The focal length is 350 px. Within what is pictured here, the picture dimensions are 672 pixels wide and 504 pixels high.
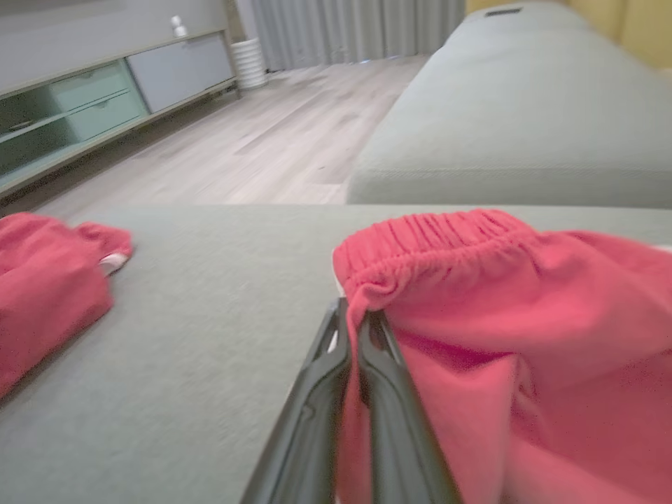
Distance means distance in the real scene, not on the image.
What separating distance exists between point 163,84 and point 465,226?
2.665 m

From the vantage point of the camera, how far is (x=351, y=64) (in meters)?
3.444

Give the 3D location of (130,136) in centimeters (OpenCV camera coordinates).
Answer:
(-145.7, -81.5, 255.8)

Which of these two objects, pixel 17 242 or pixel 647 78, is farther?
pixel 647 78

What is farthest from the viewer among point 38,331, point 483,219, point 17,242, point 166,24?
point 166,24

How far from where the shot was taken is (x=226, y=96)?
316.8 centimetres

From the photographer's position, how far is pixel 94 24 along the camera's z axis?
7.305ft

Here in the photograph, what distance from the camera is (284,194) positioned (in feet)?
4.321

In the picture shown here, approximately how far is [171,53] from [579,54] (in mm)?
2369

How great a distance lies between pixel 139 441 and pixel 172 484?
0.120ft

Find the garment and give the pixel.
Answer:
(533, 316)

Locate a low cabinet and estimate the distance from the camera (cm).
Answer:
(43,104), 175.8 cm

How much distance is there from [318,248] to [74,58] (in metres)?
2.639

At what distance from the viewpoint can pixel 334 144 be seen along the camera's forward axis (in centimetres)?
166.6

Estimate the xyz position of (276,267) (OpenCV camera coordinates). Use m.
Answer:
(-0.050, 0.013, 0.290)

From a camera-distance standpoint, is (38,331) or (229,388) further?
(38,331)

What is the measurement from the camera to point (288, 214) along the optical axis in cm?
38.3

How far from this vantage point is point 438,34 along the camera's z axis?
3.179 m

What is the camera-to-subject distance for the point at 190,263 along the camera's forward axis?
1.054 feet
